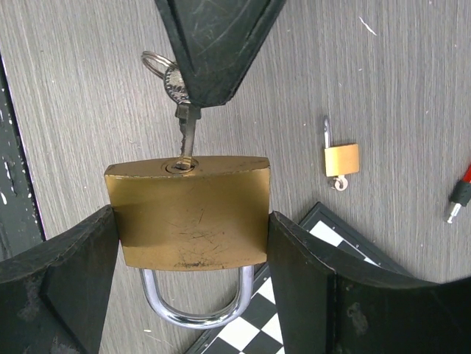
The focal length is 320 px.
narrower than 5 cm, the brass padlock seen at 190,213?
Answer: no
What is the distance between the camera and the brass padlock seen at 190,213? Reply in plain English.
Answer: Roughly 13.1 cm from the viewpoint.
